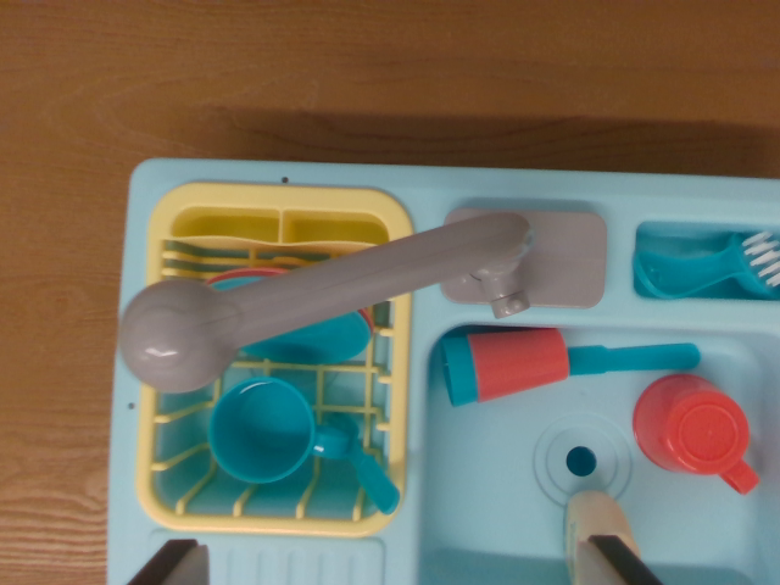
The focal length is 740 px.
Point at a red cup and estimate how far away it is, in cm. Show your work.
Location: (691, 429)
Opposite edges: (688, 472), (715, 388)
Size in the image = √((715 - 688)² + (472 - 388)²) = 88 px
Physical size ≈ 4.9 cm
Depth = focal length · physical size / size in the image = 740 · 4.9 / 88 = 41.2 cm
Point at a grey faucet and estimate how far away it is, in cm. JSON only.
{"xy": [183, 329], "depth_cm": 20.4}
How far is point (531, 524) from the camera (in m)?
0.46
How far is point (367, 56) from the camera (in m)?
0.51
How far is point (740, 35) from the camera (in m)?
0.50
